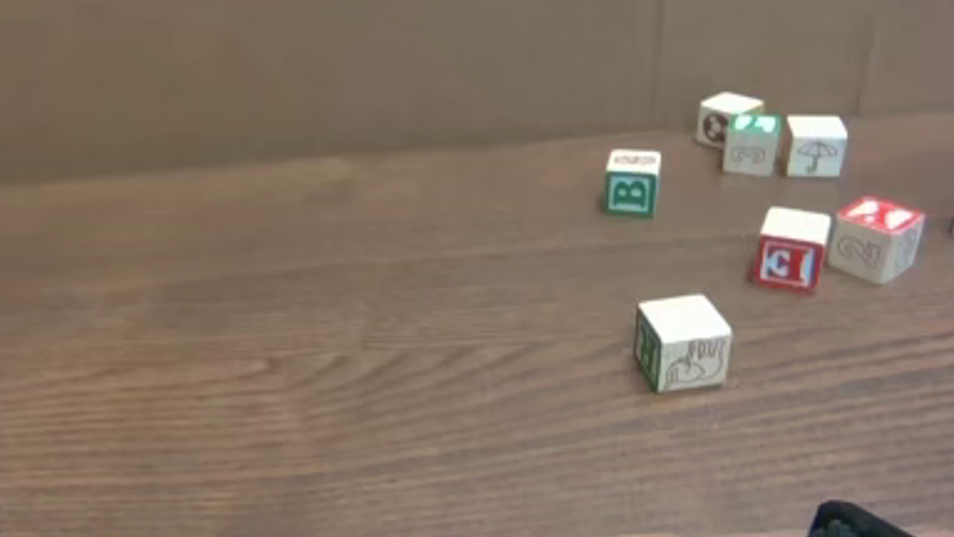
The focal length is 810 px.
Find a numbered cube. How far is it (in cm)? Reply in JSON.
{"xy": [878, 224], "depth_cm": 39.6}
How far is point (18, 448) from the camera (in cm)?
36.8
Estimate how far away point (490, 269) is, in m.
0.459
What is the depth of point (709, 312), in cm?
35.1
